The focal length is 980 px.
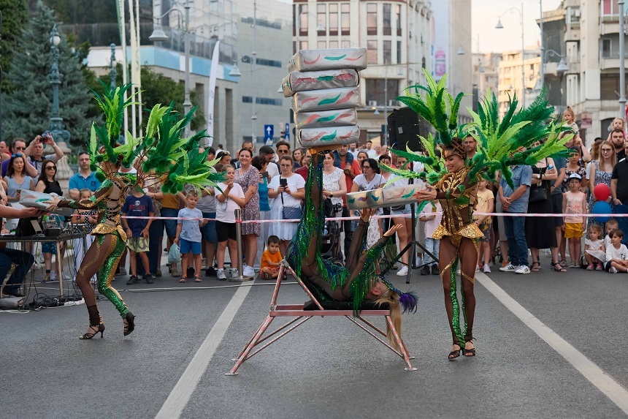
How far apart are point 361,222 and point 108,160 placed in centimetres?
305

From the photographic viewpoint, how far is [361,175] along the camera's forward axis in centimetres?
1609

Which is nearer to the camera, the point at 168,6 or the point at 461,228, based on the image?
the point at 461,228

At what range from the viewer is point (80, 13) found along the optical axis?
70.8 meters

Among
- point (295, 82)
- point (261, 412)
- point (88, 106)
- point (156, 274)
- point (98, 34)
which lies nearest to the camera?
point (261, 412)

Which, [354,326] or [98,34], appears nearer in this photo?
[354,326]

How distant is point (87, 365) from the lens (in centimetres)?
880

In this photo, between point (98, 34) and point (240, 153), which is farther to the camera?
point (98, 34)

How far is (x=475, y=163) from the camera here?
29.6ft

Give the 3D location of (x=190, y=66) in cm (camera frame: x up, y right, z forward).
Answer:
(1025, -886, 7069)

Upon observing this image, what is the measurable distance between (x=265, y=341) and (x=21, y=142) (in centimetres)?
844

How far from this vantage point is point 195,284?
14.9 metres

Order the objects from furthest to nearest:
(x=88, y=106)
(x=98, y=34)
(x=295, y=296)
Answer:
(x=98, y=34) > (x=88, y=106) > (x=295, y=296)

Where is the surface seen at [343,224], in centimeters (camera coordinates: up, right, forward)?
(-27, 52, 1714)

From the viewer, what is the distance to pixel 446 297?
9125mm

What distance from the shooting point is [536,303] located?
1217cm

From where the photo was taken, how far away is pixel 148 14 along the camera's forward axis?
2781 inches

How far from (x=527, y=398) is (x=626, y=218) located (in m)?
9.24

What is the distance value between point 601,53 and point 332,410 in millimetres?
73801

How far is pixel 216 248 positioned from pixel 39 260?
10.1 feet

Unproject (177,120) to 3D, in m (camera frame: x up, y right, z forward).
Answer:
(0.98, -1.50, 10.77)

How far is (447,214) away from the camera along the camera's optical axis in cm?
917

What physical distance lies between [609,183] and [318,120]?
372 inches
